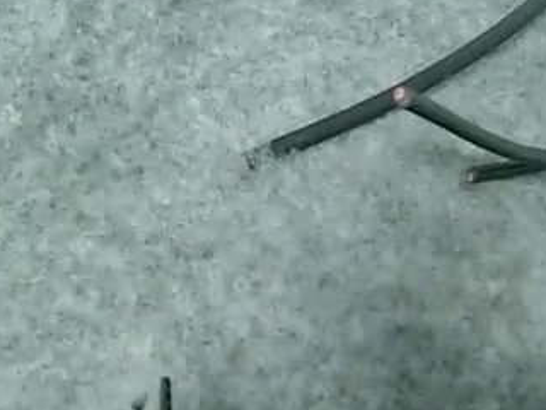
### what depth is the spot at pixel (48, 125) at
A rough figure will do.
Around 6 inches.

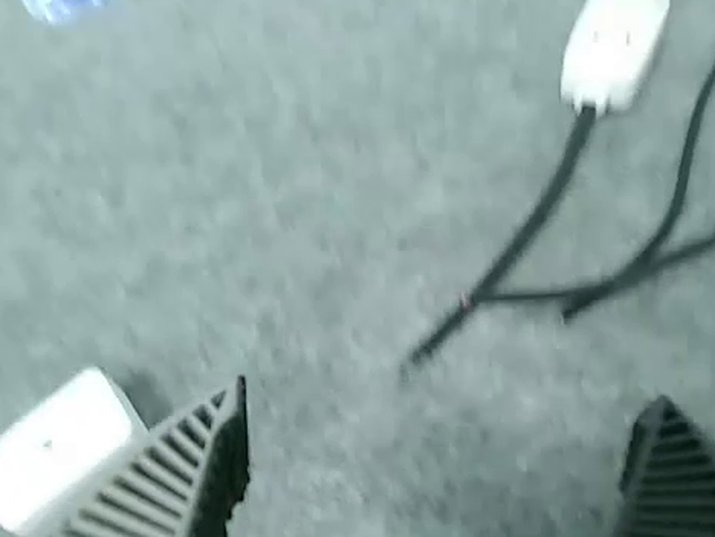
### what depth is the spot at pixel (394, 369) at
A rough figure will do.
Around 8 inches.

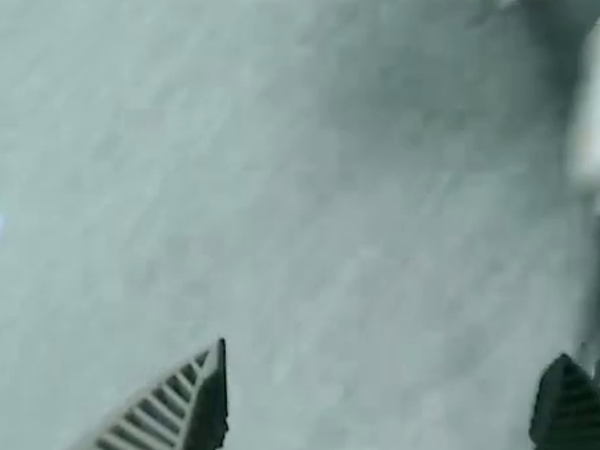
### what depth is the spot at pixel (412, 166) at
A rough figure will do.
Around 8 inches.

